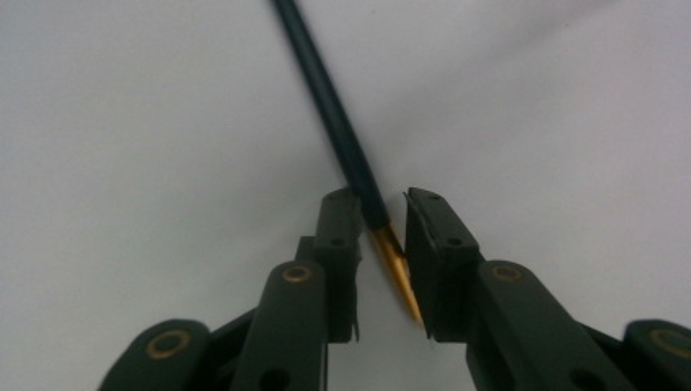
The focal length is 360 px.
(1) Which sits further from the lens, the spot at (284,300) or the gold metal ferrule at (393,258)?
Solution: The gold metal ferrule at (393,258).
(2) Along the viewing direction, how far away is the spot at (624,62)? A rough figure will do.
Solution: 12 centimetres.
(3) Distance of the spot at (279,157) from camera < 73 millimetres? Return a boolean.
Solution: False
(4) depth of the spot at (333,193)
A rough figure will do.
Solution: 11 centimetres.
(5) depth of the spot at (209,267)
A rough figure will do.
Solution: 11 centimetres.
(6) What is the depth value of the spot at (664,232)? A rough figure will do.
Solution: 13 centimetres.
